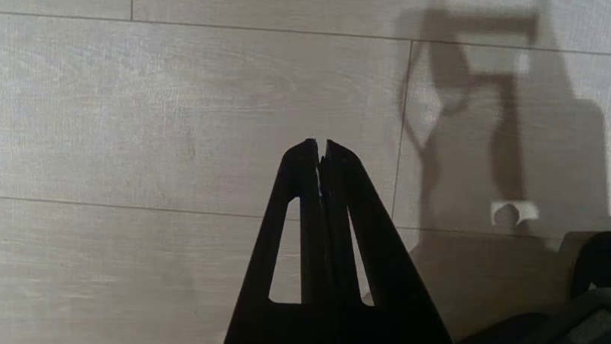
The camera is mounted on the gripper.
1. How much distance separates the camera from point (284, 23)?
roughly 0.504 metres
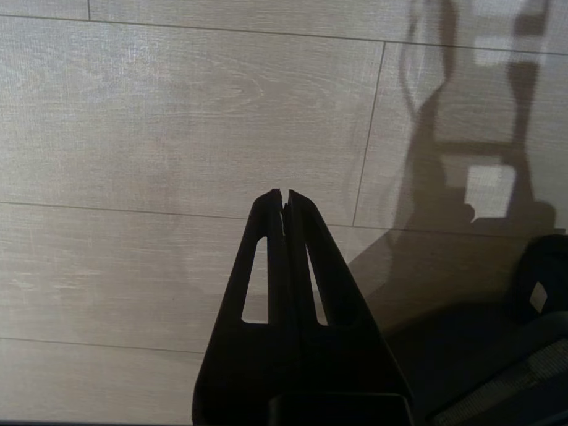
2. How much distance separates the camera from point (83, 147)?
roughly 0.421 metres
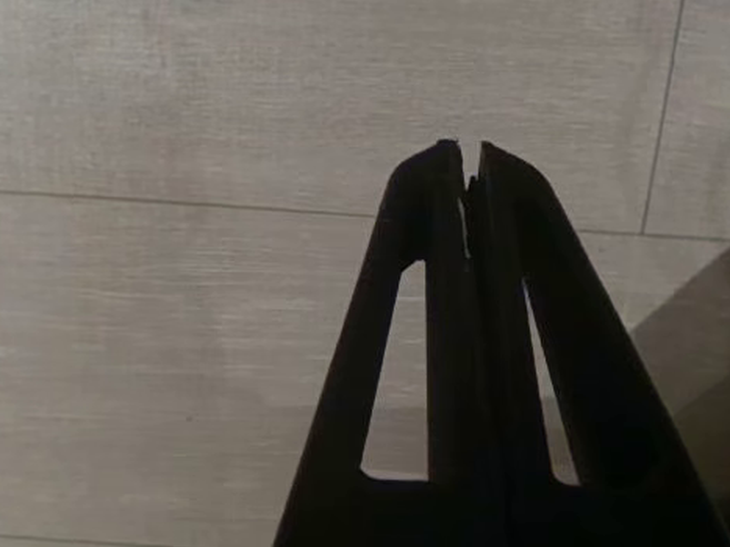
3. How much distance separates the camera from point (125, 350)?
roughly 0.499 metres
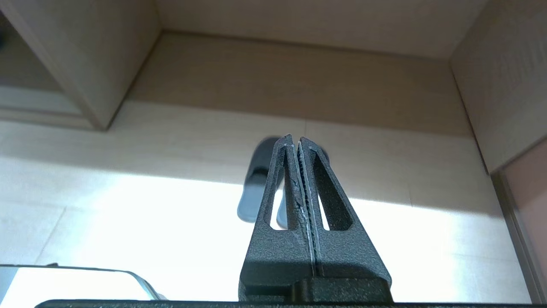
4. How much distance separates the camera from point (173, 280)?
roughly 0.644 metres
